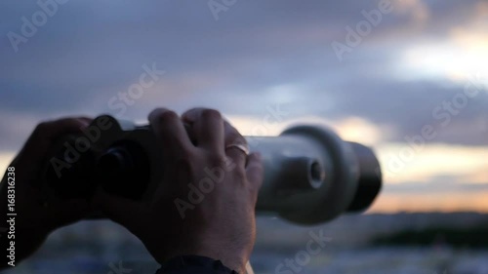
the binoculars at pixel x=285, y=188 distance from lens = 140.9 cm
